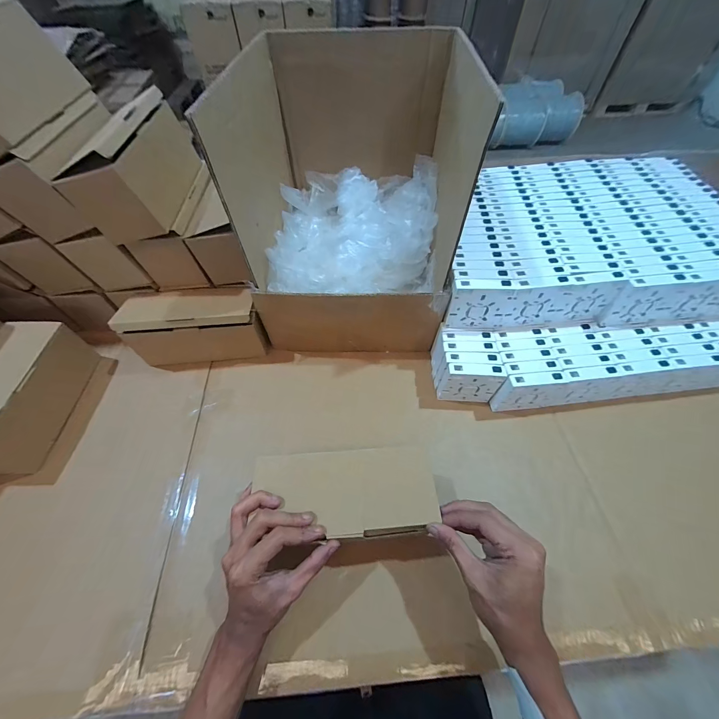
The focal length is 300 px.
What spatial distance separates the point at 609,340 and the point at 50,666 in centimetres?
86.2

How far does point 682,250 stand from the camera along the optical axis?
48.7 cm

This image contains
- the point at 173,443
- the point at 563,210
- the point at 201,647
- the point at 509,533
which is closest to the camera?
the point at 509,533

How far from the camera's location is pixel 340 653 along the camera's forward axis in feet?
1.147

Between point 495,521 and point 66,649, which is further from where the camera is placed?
point 66,649

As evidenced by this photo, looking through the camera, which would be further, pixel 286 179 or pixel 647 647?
pixel 286 179

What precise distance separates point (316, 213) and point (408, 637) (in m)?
0.660

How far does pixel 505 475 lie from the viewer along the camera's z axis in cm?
46.2

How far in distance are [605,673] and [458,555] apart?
1085 mm

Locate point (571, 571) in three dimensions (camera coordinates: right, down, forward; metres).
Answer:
(0.274, 0.275, 0.393)

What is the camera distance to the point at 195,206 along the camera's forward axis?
0.508m

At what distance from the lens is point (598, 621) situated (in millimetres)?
361

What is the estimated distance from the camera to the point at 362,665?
345 millimetres

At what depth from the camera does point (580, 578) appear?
389 millimetres

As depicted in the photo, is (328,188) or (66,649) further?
(328,188)

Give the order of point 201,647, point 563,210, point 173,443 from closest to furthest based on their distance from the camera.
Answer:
point 201,647 → point 173,443 → point 563,210

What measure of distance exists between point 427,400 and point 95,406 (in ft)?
1.898

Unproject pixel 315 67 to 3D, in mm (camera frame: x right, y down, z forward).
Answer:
(-71, -467, 483)

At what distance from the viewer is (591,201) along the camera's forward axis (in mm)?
566

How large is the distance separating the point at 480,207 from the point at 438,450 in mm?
439

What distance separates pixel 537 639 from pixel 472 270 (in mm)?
426

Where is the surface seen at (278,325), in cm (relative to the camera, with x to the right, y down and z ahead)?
(-14.4, -6.0, 53.5)

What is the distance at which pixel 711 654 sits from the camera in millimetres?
909
